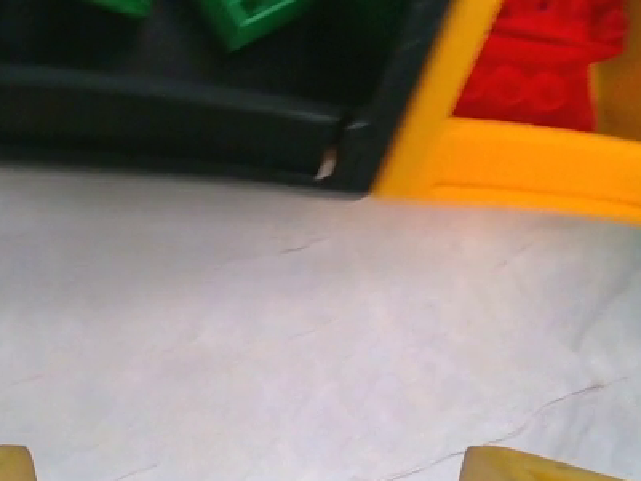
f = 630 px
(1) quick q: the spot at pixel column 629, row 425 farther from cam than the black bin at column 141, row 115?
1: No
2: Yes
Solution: 2
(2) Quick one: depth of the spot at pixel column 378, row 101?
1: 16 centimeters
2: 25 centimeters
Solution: 1
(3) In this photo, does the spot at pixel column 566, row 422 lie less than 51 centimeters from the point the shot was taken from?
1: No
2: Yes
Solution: 2
